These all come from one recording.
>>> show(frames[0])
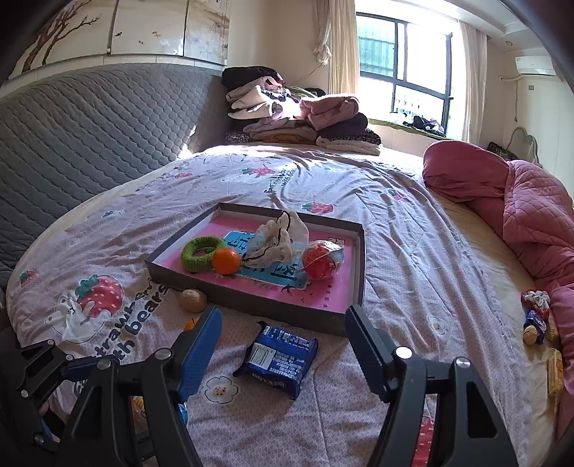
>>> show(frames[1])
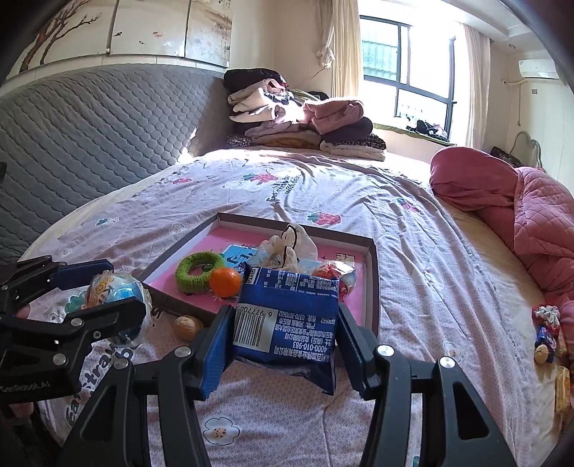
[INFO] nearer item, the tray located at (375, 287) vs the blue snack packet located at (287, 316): the blue snack packet
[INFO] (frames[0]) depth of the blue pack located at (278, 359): 183 mm
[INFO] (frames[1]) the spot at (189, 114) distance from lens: 942 mm
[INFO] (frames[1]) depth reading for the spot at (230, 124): 1260 mm
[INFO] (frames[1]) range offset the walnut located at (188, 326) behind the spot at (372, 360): 132 mm
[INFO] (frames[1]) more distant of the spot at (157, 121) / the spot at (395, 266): the spot at (157, 121)
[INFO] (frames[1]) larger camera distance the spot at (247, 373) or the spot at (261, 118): the spot at (261, 118)
